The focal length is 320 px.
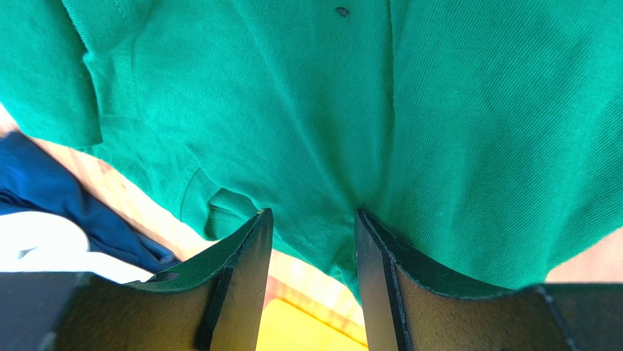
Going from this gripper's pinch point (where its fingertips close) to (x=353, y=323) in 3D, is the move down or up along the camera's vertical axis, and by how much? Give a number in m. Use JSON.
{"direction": "down", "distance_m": 0.083}

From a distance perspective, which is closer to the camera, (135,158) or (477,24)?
(477,24)

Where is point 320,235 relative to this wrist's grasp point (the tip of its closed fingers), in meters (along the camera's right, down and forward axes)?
(0.003, 0.010, 0.014)

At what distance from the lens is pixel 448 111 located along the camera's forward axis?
0.104 m

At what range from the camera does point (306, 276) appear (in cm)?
20.8

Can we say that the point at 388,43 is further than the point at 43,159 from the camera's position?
No

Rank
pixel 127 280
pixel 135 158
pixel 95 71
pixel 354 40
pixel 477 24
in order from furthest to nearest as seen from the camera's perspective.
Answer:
pixel 127 280
pixel 135 158
pixel 95 71
pixel 354 40
pixel 477 24

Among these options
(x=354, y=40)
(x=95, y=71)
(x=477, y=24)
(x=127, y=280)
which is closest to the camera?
(x=477, y=24)

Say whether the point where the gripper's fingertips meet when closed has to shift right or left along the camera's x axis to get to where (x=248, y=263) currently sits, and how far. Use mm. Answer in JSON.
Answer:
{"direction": "left", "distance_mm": 20}

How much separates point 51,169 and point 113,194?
0.058 metres

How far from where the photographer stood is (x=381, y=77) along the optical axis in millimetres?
111

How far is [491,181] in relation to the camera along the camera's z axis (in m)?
0.110

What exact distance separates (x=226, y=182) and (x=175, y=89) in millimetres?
52

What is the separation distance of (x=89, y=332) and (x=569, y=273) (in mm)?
151

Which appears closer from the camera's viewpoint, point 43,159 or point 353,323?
point 353,323

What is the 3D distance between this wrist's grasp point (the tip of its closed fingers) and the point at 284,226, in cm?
2.5

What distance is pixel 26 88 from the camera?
0.562ft

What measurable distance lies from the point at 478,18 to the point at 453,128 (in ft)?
0.110

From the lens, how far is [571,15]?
0.079 metres

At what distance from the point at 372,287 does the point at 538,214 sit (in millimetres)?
62

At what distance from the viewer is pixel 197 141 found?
0.168 meters

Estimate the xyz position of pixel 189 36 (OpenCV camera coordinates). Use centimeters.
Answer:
(-5.6, -6.3, 13.9)

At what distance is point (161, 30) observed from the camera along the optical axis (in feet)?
0.475

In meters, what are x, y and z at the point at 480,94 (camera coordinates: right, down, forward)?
(0.051, -0.026, 0.098)

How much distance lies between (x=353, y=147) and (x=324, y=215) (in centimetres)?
4.2

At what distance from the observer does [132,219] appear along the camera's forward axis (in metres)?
0.283

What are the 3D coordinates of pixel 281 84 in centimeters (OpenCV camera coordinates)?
(-1.4, -3.8, 12.7)
